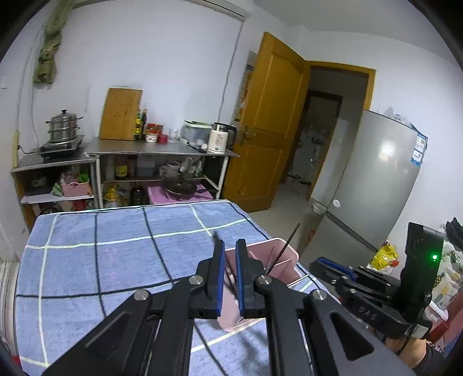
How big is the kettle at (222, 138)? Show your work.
Physical size ≈ 20.5 cm
Opposite edges: (209, 136), (234, 141)
Size in the image = √((234 − 209)² + (141 − 136)²) = 25 px
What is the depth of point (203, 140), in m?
1.480
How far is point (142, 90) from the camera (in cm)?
117.3
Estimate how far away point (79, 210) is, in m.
0.958
